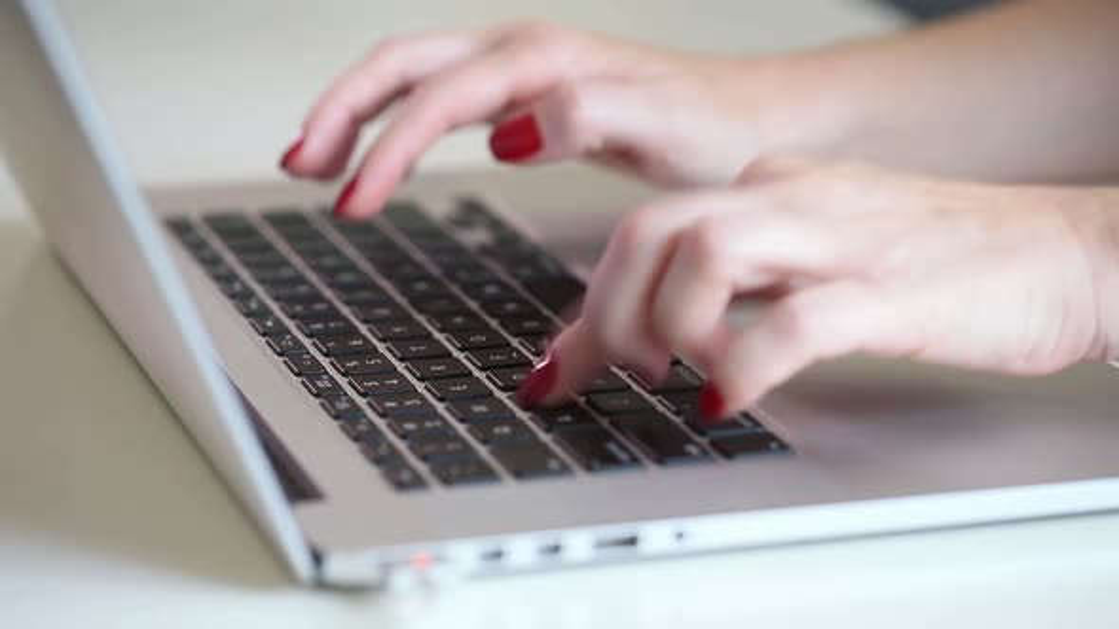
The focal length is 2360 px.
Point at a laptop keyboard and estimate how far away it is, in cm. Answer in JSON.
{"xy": [446, 349], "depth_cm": 70.1}
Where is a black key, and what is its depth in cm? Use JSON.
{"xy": [660, 438], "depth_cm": 64.3}
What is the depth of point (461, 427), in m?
0.640
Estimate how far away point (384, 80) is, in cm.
82.4
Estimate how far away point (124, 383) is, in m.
0.679
